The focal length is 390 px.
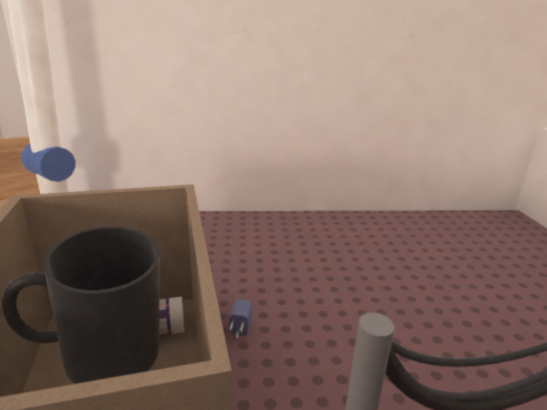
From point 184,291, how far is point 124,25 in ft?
1.55

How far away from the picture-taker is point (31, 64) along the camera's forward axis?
22.75 inches

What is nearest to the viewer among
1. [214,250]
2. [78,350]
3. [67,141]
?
[78,350]

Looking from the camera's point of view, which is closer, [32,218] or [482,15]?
[32,218]

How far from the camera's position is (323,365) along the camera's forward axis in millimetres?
444

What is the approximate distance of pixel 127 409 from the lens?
21.2 cm

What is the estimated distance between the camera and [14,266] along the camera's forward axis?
400mm

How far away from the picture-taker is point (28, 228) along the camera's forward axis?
17.48 inches

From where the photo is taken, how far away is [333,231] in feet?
2.45

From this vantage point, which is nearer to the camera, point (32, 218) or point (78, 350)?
point (78, 350)

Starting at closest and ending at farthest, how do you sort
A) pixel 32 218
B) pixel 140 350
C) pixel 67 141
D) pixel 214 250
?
pixel 140 350 → pixel 32 218 → pixel 214 250 → pixel 67 141

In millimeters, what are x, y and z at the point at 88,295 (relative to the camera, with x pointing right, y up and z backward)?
(-131, -64, -272)

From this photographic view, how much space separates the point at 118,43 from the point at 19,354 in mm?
522

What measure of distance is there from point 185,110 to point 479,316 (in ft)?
1.96

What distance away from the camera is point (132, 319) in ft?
0.99

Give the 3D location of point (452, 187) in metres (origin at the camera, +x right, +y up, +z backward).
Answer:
(0.393, 0.038, -0.846)

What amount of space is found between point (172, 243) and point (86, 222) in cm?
10.3

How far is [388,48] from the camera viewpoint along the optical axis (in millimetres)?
717

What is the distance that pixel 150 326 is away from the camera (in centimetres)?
32.9

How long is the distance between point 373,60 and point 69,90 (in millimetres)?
565

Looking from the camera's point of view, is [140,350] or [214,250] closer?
[140,350]

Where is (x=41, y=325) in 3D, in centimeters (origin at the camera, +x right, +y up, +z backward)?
(-27.7, -14.5, -46.1)

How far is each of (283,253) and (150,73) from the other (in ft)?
1.33
